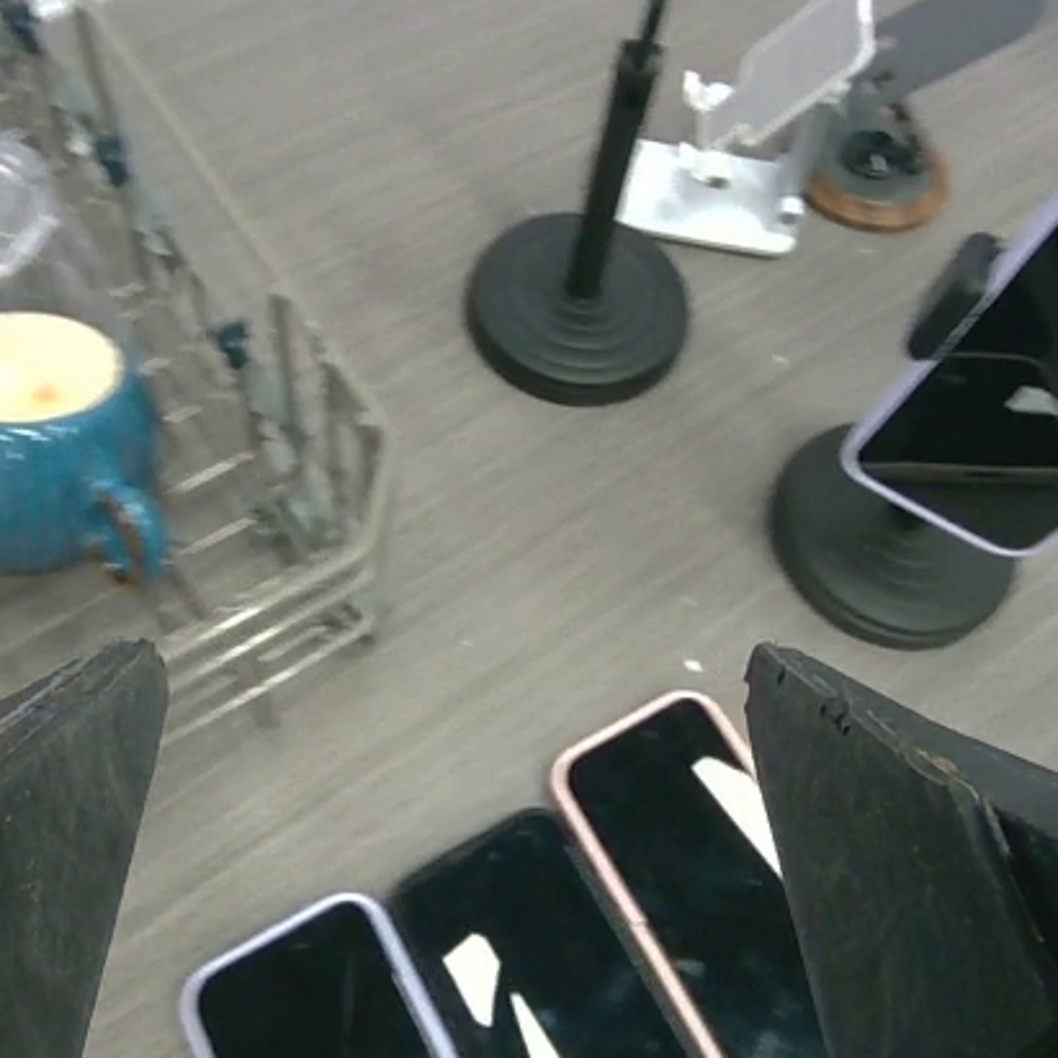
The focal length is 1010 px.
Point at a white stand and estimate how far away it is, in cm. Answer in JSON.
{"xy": [711, 196], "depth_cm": 53.5}
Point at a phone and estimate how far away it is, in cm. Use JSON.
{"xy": [660, 801], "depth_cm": 38.9}
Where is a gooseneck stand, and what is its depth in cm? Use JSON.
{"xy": [580, 315], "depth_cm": 48.1}
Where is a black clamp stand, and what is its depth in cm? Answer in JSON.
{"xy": [889, 577], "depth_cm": 43.1}
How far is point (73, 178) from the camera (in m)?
0.521
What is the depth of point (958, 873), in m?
0.085
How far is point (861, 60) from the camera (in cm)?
42.8
